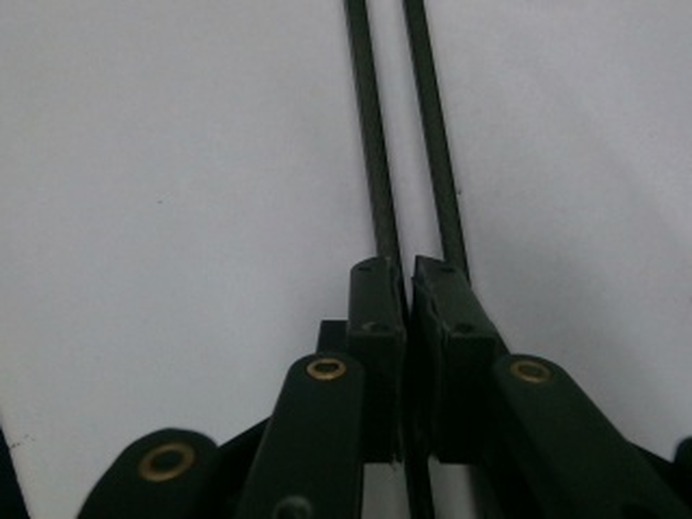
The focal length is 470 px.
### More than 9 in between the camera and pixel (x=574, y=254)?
No.

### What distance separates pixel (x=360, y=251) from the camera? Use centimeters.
Looks like 11.2 cm.

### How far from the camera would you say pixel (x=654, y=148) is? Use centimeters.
Pixel (x=654, y=148) sits about 12.1 cm away.

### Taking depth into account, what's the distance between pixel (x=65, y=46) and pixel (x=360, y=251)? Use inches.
Around 4.3 in.

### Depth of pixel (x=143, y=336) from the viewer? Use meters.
About 0.110 m from the camera.

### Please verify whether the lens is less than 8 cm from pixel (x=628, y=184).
No.

